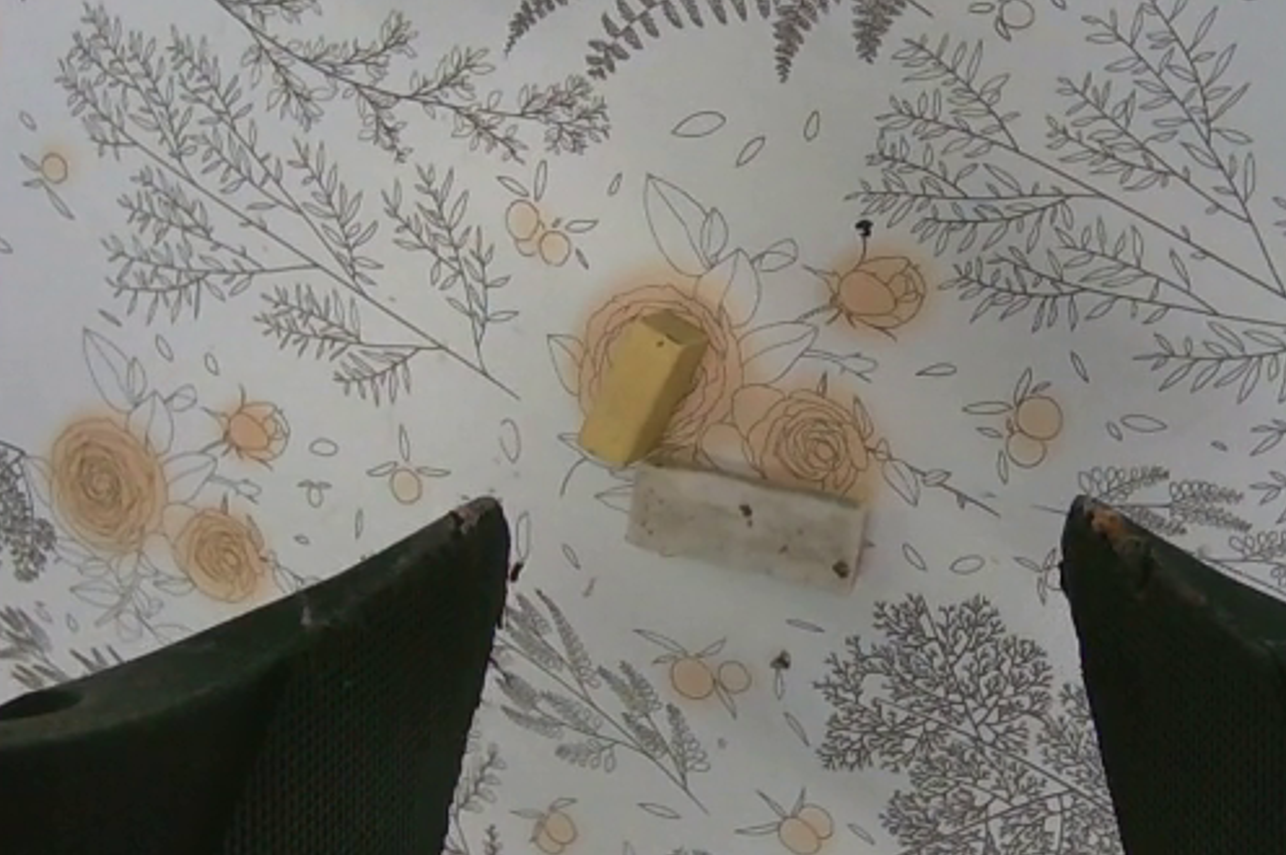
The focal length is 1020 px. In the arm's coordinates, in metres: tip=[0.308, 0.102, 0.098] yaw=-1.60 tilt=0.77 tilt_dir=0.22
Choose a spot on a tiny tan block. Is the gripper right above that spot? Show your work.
Tiny tan block: at (662, 345)
Where the gripper would land: (874, 427)
Error right in the picture ~ -0.043 m
Error up in the picture ~ 0.020 m
Picture right, in the arm's axes = (cos(yaw), sin(yaw)) = (cos(-1.60), sin(-1.60)) = (-0.029, -1.000)
Picture up, in the arm's axes = (-sin(yaw), cos(yaw)) = (1.000, -0.029)
Move = error right * picture right + error up * picture up = -0.043 * (-0.029, -1.000) + 0.020 * (1.000, -0.029) = (0.021, 0.042) m
New position = tip + move = (0.308, 0.102) + (0.021, 0.042) = (0.329, 0.144) m
Length of the move = sqrt(0.021**2 + 0.042**2) = 0.047 m
Lined up (within 0.02 m)? 0.047 >= 0.02, so no
